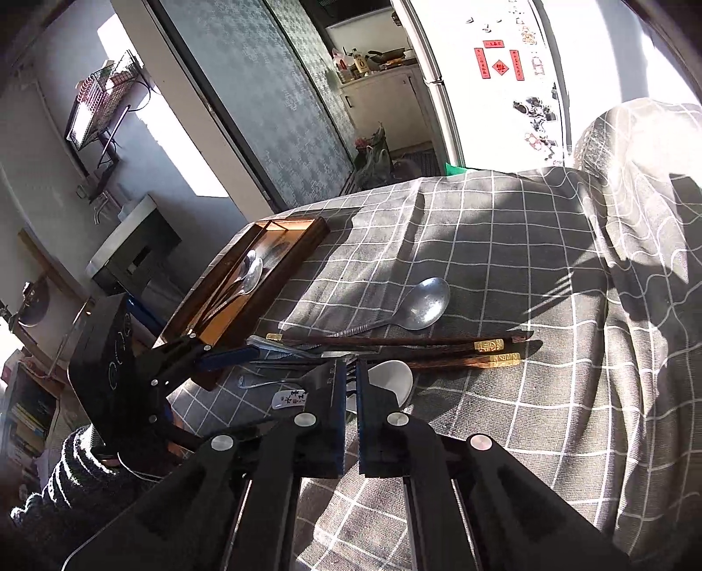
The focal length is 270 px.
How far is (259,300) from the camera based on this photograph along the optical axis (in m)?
0.32

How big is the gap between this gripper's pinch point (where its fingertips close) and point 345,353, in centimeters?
10.4

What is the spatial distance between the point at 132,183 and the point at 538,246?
1.24 meters

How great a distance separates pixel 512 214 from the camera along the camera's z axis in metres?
0.26

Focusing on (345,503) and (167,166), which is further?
(167,166)

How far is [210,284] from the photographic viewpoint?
413mm

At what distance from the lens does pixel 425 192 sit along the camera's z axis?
0.34m

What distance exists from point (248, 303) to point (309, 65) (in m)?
1.82

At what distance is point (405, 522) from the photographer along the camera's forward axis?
0.401ft

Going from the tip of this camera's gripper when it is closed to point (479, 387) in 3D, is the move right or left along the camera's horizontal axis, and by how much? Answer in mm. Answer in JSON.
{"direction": "right", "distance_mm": 88}

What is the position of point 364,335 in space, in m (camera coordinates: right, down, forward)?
(0.013, 0.035, 0.238)

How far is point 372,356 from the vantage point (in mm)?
217

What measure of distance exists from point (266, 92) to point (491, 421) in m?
1.36

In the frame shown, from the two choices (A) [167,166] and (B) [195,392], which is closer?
(B) [195,392]

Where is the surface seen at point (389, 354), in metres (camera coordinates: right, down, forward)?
(0.032, 0.047, 0.212)

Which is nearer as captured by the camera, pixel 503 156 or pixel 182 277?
pixel 503 156

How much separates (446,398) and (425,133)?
6.934 feet

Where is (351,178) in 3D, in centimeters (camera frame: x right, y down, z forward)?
(0.9, -77.2, 166.6)

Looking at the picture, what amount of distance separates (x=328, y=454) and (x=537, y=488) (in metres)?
0.06

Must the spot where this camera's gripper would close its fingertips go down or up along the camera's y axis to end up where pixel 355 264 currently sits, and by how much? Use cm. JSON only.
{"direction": "up", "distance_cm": 7.3}

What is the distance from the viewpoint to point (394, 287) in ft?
0.86

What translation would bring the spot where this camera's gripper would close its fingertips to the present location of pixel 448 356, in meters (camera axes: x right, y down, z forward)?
(0.072, 0.009, 0.058)

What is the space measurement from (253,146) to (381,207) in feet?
2.62

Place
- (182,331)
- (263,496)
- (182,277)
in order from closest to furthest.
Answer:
(263,496) → (182,331) → (182,277)

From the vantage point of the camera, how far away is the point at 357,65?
1477mm

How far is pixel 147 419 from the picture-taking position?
14.2 cm

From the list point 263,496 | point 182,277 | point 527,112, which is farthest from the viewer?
point 182,277
